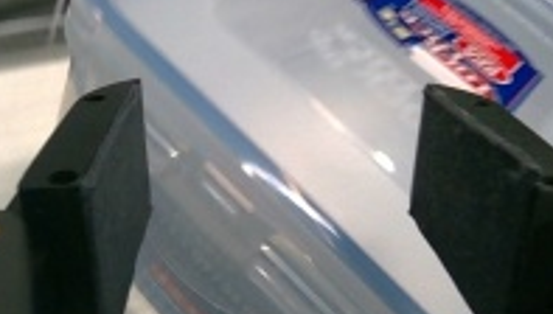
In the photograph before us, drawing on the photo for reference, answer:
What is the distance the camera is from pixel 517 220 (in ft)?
0.255

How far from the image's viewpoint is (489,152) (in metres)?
0.085

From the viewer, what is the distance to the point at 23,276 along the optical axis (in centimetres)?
6.6

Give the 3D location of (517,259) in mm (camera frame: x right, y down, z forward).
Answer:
(30, 13, 79)

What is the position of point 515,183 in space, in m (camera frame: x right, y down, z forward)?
(0.030, 0.003, 0.079)

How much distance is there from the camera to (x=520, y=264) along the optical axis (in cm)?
7.9

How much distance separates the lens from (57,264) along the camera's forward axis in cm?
7.9

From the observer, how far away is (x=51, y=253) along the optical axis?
7.8cm

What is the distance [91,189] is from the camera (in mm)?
76

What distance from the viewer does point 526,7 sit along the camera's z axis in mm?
253

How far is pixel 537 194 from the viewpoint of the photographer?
75 mm
